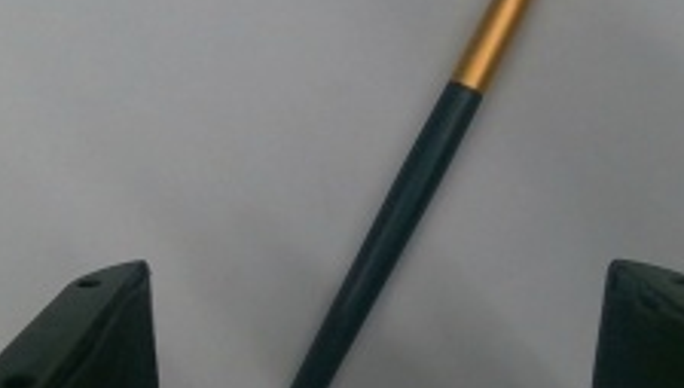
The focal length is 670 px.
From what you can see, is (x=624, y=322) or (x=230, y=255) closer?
(x=624, y=322)

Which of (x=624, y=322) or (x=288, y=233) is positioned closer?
(x=624, y=322)

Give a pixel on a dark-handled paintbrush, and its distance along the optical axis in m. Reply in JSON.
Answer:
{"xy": [404, 197], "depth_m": 0.133}

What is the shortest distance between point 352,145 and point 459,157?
22 millimetres

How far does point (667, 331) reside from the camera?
80 mm

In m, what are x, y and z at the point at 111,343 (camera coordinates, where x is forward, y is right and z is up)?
(0.077, -0.028, -0.018)

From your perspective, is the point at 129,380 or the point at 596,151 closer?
the point at 129,380

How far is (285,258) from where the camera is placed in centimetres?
13.5

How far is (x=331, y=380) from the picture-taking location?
0.433 feet

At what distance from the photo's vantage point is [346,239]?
0.14m

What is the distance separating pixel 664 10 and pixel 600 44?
14mm

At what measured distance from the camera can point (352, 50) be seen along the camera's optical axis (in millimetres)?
138

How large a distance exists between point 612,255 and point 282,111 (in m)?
0.07

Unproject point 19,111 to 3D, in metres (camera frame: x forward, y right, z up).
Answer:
(0.139, -0.068, 0.017)

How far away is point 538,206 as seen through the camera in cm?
13.4

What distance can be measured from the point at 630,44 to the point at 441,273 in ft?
0.19

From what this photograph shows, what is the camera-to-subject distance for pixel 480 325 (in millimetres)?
133

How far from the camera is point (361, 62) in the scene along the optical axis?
0.14 metres
